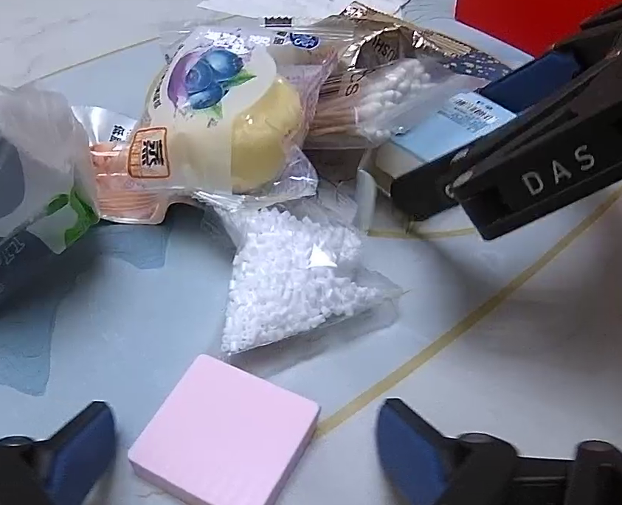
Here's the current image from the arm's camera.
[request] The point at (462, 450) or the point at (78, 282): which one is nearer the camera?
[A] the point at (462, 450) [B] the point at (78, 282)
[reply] A
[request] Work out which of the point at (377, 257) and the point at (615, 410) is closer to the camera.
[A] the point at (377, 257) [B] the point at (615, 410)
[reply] B
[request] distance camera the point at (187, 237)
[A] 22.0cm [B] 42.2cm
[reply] A
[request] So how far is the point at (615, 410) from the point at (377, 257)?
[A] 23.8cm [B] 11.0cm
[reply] B
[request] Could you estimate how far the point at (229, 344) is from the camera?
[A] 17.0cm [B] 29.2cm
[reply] A
